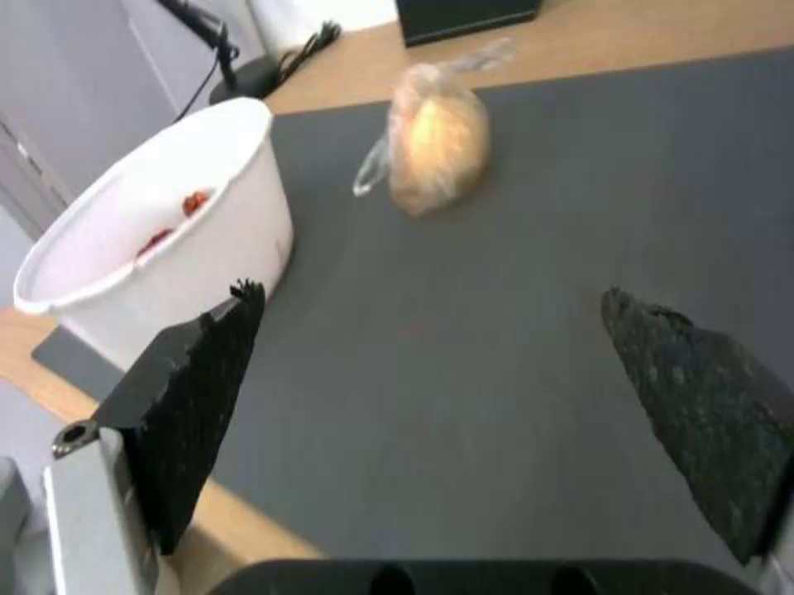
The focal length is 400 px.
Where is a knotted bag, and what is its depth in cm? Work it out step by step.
Position in the image: (434, 149)
Edge pixels: (392, 100), (490, 142)
Apparent span = √((490 - 392)² + (142 - 100)²) = 107 px
True span ≈ 8.9 cm
Depth = focal length · true span / apparent span = 400 · 8.9 / 107 = 33.3 cm
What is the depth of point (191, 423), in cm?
8.6
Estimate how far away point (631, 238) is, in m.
0.272
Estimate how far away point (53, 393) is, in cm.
39.3
